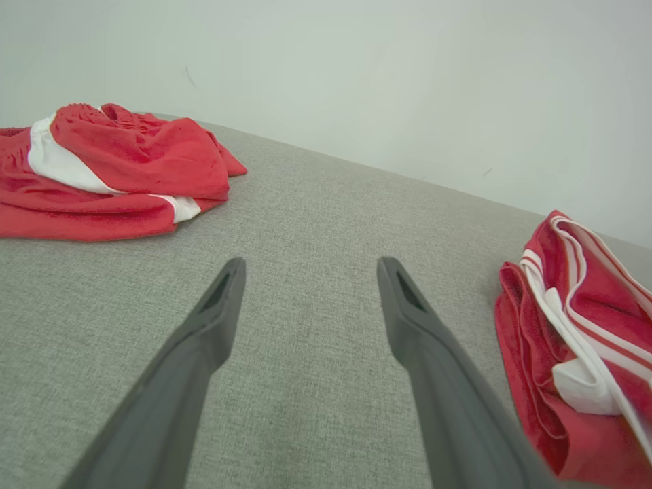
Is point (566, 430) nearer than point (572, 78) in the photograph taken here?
Yes

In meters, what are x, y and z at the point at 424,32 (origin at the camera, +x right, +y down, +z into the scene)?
(0.147, -0.319, 0.493)

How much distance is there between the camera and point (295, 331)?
0.615ft

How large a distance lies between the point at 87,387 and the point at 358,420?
0.417 ft

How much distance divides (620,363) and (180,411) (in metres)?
0.215

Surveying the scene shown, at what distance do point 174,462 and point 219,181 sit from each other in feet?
0.675

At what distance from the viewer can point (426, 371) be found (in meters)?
0.071

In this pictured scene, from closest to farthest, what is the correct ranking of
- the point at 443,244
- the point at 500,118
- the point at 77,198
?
the point at 77,198, the point at 443,244, the point at 500,118

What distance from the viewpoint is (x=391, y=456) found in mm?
155

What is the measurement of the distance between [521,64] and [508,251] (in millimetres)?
369

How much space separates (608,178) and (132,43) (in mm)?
857

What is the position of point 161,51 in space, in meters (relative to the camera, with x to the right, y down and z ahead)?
(-0.276, -0.324, 0.520)

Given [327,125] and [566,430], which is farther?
[327,125]

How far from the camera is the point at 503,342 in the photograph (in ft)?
0.711

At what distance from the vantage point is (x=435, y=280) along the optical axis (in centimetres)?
24.9

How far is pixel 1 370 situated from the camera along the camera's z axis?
13.8cm

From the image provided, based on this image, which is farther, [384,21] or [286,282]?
[384,21]

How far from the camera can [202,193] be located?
231 millimetres

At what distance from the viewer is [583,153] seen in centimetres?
57.6

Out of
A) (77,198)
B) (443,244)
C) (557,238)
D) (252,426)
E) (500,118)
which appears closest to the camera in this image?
(252,426)

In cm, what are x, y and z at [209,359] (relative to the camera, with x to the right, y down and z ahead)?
(-2.8, 2.7, 7.7)

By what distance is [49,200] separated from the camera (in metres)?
0.196
